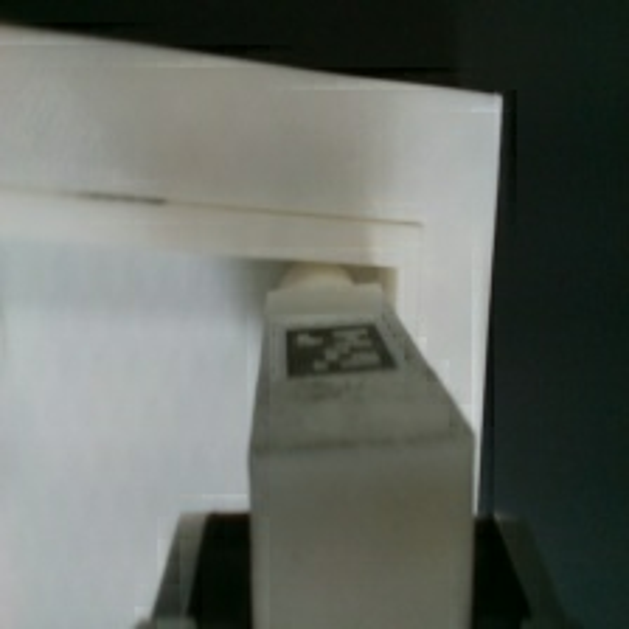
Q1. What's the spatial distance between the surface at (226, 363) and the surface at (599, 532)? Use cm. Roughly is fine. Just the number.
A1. 14

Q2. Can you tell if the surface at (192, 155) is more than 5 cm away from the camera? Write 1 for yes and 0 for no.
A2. 1

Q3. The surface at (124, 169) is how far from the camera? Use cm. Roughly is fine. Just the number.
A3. 11

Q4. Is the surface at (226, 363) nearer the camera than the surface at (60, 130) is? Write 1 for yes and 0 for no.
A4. 0

